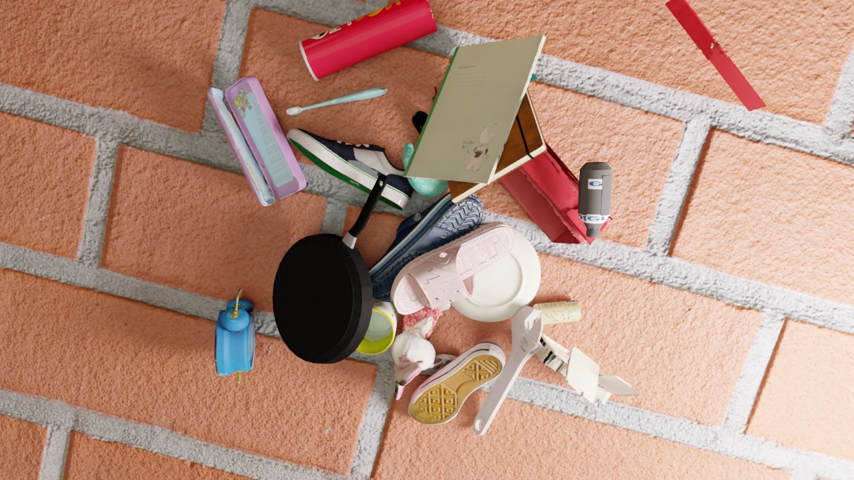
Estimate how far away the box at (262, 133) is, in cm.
105.1
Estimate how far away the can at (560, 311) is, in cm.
110.2
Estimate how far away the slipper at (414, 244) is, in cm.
106.5
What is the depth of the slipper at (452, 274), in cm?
102.1
